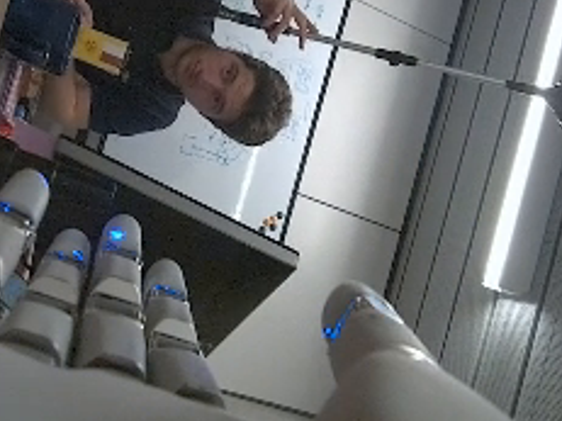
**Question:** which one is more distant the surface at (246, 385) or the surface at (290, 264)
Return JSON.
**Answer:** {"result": "surface at (246, 385)"}

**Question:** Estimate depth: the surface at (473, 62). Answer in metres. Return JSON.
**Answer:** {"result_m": 2.48}

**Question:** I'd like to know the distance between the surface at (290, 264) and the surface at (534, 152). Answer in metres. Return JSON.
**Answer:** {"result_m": 1.43}

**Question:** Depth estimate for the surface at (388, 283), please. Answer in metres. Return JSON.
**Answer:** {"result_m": 2.52}

